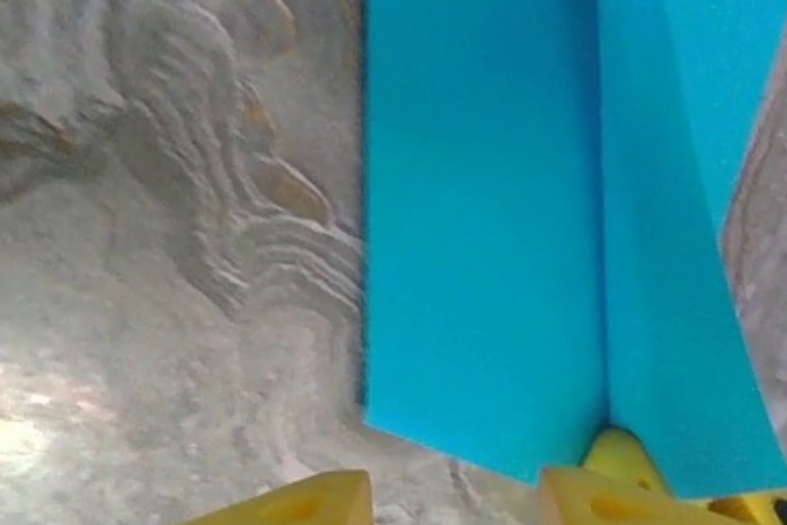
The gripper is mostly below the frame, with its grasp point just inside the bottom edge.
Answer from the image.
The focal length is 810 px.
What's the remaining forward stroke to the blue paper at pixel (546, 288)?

6.5 centimetres

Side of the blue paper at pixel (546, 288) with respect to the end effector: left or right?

Right

